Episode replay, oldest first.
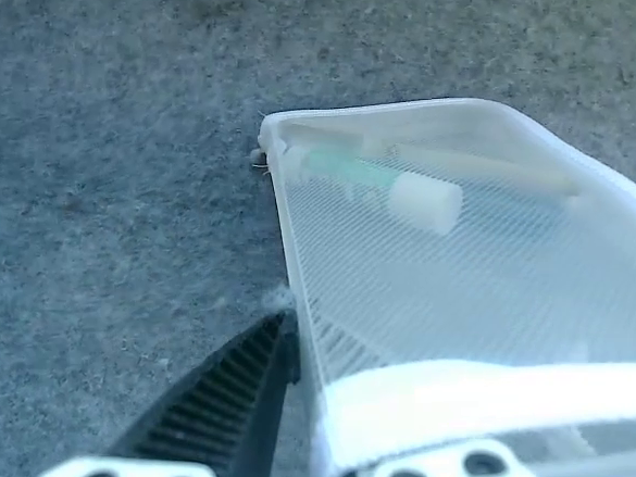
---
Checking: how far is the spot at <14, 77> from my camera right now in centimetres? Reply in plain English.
About 27.3 cm.

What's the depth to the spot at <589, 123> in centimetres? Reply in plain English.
The spot at <589, 123> sits about 26.5 cm away.

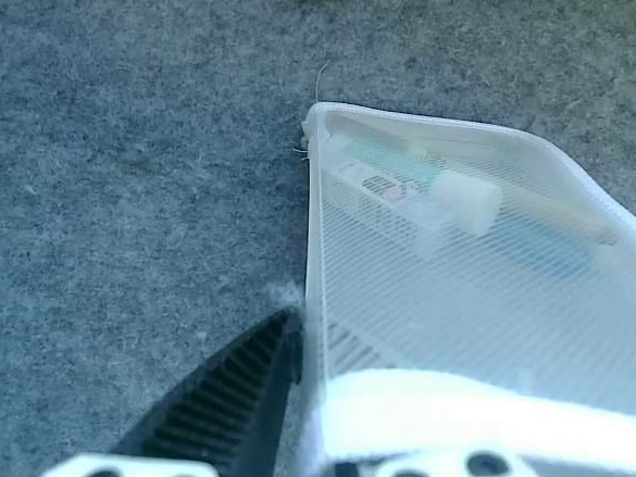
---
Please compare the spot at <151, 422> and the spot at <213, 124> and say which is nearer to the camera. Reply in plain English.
The spot at <151, 422> is nearer.

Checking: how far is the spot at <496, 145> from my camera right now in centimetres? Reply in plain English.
25.9 cm from the camera.

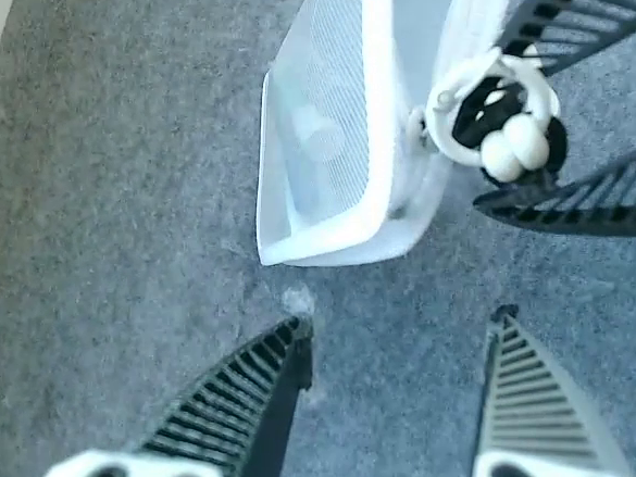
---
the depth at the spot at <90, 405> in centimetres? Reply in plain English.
Somewhere near 36.3 cm.

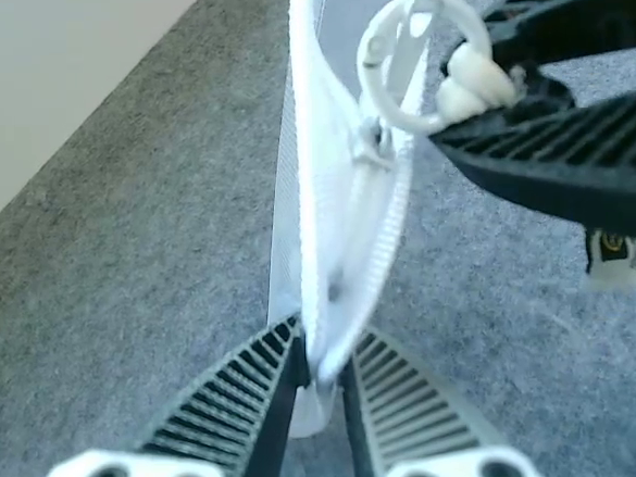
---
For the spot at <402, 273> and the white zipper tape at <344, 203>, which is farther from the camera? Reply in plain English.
Probably the spot at <402, 273>.

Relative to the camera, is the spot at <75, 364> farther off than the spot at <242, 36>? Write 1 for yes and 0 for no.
0

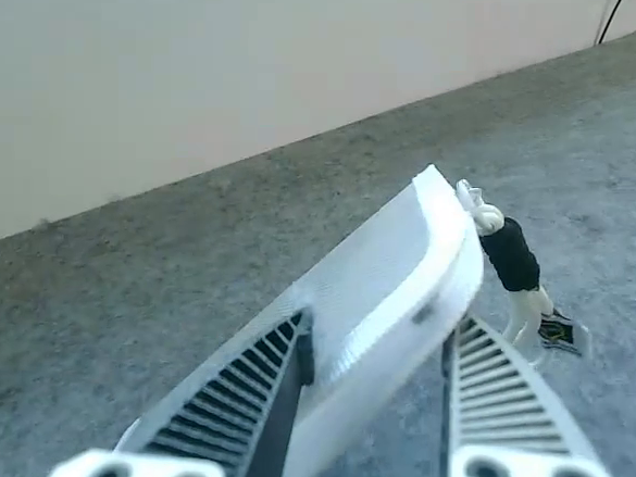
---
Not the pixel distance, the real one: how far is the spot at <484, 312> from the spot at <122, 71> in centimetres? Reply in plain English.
Somewhere around 34.3 cm.

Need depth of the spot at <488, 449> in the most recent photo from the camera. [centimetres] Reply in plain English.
Approximately 7.8 cm.

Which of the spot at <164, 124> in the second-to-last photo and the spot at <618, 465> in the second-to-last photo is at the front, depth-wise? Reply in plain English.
The spot at <618, 465> in the second-to-last photo, it seems.

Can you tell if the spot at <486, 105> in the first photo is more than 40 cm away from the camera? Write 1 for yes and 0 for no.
0

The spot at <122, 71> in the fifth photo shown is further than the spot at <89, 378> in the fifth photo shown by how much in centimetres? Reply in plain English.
10.3 cm farther.

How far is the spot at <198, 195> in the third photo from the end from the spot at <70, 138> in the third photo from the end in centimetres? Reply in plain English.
Somewhere around 13.5 cm.

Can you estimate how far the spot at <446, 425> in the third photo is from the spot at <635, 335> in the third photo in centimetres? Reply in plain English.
Around 10.7 cm, point to point.

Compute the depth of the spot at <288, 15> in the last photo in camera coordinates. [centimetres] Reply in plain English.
About 44.6 cm from the camera.

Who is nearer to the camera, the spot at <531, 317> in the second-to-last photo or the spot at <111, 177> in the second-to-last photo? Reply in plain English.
The spot at <531, 317> in the second-to-last photo is closer.

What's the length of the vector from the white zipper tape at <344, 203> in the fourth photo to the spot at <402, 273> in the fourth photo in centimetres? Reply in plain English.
18.5 cm

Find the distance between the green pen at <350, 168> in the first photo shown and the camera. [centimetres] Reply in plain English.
Maybe 24.5 cm.

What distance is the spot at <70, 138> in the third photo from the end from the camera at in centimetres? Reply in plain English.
Depth: 39.8 cm.

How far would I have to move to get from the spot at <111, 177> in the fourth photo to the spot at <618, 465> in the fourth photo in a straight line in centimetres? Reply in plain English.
About 38.9 cm apart.

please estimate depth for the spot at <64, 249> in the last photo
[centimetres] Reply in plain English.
The camera is 42.4 cm from the spot at <64, 249> in the last photo.

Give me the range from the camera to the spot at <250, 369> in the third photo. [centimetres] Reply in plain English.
The camera is 10.6 cm from the spot at <250, 369> in the third photo.

